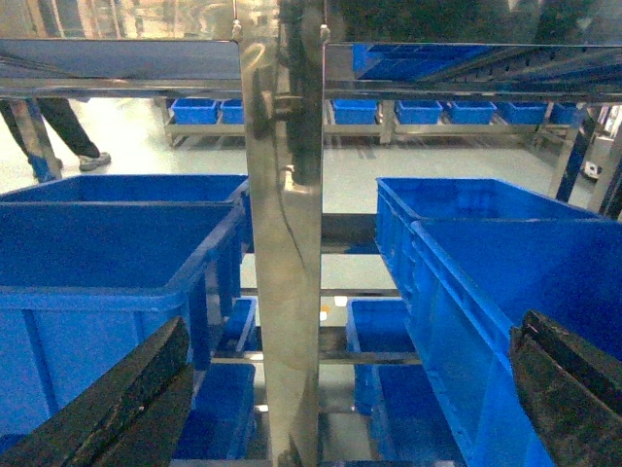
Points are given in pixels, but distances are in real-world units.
straight-line distance pixel (39, 312) to pixel (486, 428):
41.5 centimeters
pixel (486, 428) distance to camera:
34.7 centimeters
measured distance pixel (487, 344) to pixel (195, 341):
30.1 centimeters
